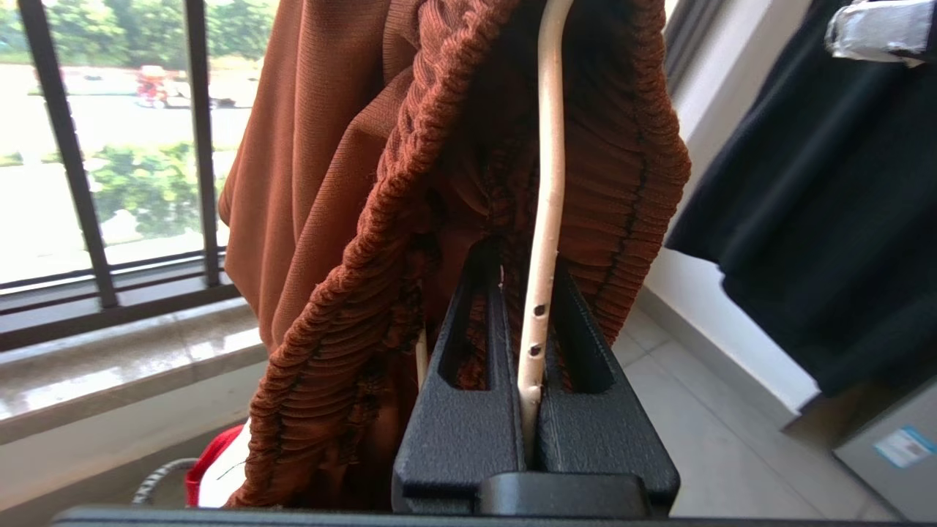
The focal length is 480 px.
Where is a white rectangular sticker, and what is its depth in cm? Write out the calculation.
Location: (905, 447)
Edges: (896, 430), (913, 463)
Size in the image = sqrt((913 - 896)**2 + (463 - 430)**2) = 37 px
Real size ~ 8.0 cm
Depth = focal length * real size / size in the image = 480 * 8.0 / 37 = 103.8 cm
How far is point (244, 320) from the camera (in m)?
0.80
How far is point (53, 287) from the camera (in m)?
0.68
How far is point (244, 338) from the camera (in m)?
0.77
